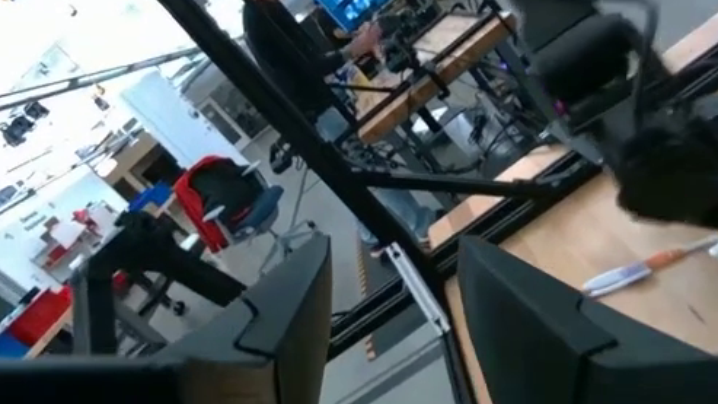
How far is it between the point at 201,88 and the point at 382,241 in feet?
14.832

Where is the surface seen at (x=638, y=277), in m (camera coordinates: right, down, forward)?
(0.299, 0.081, 0.510)

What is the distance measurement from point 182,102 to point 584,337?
5.100 m

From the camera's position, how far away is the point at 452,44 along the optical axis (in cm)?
192.7

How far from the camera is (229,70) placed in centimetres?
62.3

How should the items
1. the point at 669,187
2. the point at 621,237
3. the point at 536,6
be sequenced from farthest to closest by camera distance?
the point at 621,237 > the point at 536,6 > the point at 669,187

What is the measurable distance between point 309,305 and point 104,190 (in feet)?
18.181

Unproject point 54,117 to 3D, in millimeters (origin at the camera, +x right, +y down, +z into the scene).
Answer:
(-3049, -846, 4647)

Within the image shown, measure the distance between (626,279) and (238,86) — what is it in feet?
1.735

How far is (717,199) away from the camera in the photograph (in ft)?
1.082

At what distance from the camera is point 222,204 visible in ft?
11.756

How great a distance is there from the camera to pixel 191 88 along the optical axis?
15.563ft

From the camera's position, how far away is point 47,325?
3096 mm

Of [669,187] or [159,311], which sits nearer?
[669,187]

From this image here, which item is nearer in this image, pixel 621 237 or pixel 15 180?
pixel 621 237

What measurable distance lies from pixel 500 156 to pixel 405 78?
0.655 m

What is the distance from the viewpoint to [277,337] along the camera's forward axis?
0.062 m

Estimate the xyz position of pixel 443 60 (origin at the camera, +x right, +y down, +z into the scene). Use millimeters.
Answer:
(345, -577, 1901)

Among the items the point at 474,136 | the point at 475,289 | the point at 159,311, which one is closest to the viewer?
the point at 475,289

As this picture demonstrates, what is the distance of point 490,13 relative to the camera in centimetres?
194.0

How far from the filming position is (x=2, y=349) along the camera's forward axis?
2.857 metres

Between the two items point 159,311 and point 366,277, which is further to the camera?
point 159,311

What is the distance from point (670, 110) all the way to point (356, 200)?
448mm
